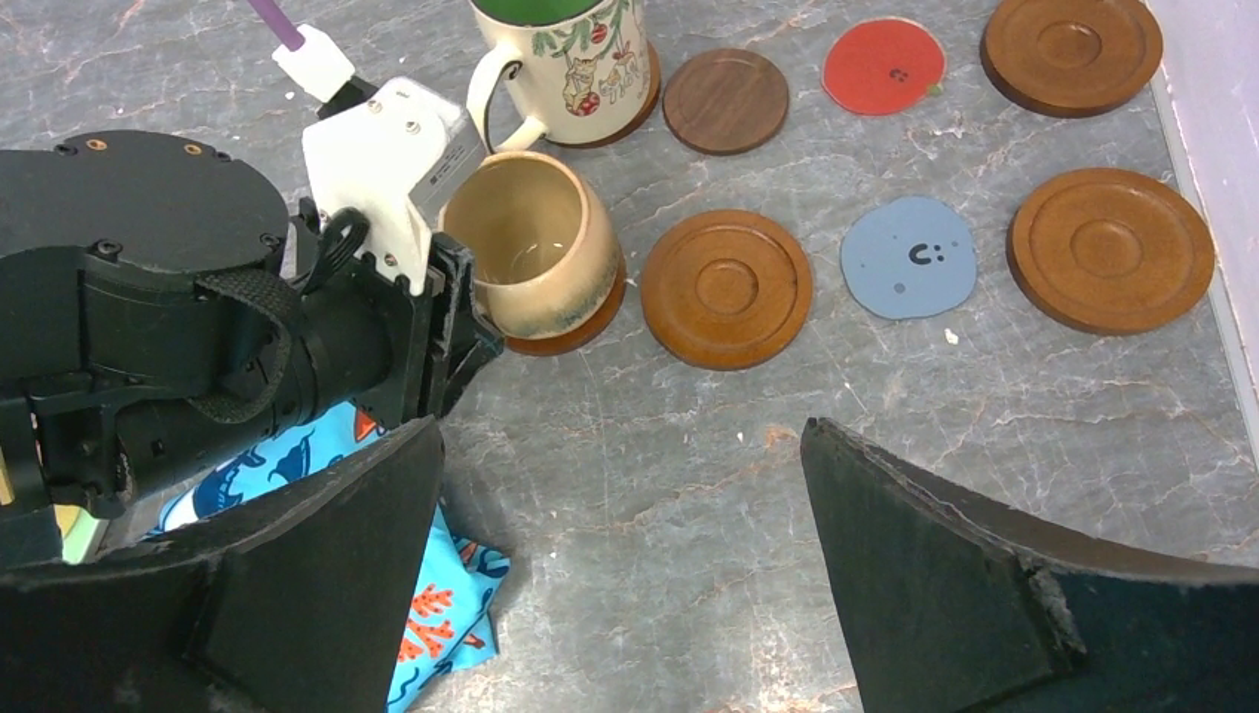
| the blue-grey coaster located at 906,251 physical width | 0.085 m. |
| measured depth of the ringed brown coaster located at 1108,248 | 0.388 m. |
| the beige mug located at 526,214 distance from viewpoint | 0.391 m. |
